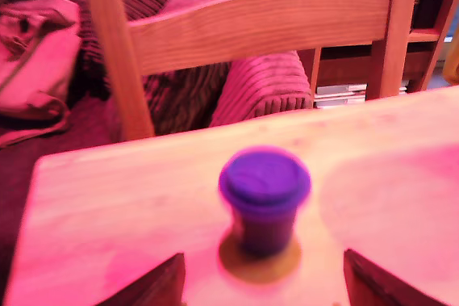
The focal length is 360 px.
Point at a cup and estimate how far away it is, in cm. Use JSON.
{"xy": [264, 182], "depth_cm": 13.1}
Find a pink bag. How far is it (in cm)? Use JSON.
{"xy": [35, 41], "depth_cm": 78.6}
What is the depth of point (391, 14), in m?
0.391
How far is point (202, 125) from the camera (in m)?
0.631
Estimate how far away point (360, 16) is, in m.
0.388
